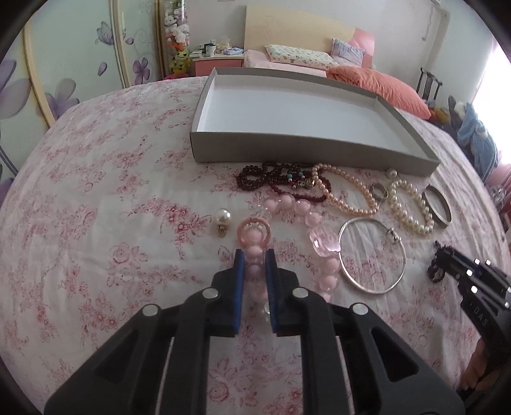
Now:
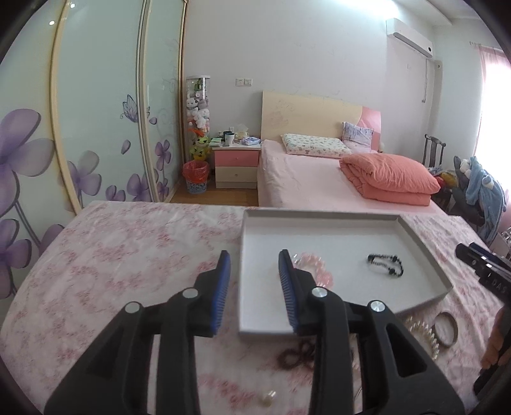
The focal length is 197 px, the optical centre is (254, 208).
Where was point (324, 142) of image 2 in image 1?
[311, 54]
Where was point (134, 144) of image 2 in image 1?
[110, 65]
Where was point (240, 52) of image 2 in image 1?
out of view
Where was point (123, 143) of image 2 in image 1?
[99, 65]
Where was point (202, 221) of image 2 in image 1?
[174, 87]
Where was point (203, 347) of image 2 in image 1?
[156, 171]
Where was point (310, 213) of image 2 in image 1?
[280, 73]
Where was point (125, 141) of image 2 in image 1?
[101, 64]
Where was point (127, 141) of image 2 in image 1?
[104, 63]
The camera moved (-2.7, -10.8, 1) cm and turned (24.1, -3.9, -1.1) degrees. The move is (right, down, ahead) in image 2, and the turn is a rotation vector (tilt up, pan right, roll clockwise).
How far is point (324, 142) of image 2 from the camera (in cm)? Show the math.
In image 1: (311, 54)
Lens distortion: too large to triangulate
Depth by eye ~ 181.0 cm
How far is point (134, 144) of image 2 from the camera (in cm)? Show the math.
In image 1: (110, 65)
Lens distortion: too large to triangulate
Depth by eye ~ 112.0 cm
